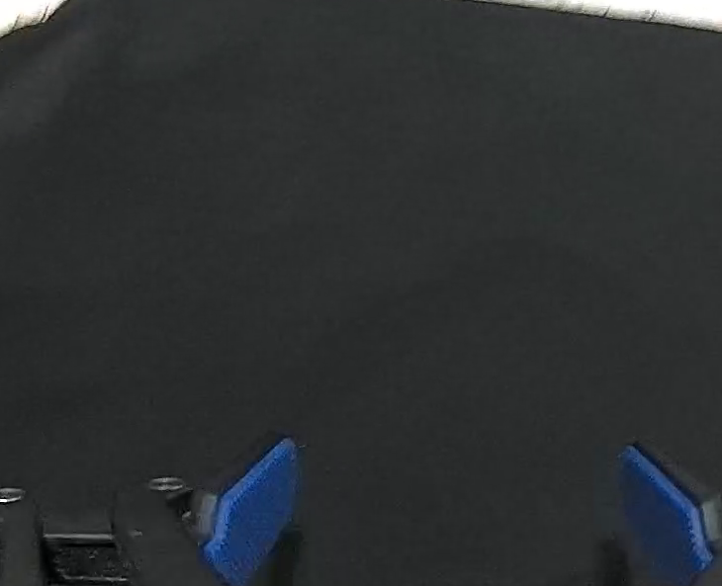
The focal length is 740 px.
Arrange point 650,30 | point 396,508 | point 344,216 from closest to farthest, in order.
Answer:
point 396,508
point 344,216
point 650,30

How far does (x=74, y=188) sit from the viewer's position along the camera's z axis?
20.6 cm

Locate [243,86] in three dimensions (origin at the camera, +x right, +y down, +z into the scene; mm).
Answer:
(-40, -69, 240)

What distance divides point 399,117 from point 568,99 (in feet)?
0.221

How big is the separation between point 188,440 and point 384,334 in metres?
0.057

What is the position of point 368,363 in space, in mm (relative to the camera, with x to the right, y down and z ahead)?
(2, 18, 185)

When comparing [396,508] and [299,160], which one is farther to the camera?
[299,160]

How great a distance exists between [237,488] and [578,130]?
19.1 centimetres

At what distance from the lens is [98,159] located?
21.4cm

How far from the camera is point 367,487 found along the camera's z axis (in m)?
0.167

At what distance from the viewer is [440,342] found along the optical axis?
0.624 ft

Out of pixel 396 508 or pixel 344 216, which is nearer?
pixel 396 508

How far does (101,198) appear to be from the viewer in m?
0.205

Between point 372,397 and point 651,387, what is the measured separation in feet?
0.249

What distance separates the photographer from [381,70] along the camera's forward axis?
25.2cm

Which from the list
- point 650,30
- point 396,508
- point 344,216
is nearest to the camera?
point 396,508

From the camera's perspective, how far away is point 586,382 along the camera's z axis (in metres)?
0.187

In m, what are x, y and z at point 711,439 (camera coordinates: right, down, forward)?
(0.093, 0.040, 0.181)

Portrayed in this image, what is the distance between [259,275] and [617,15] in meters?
0.216

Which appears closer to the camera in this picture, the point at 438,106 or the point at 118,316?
the point at 118,316

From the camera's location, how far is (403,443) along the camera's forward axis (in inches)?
6.85

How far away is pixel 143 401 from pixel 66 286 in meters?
0.041

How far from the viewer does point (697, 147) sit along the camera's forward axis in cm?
25.2
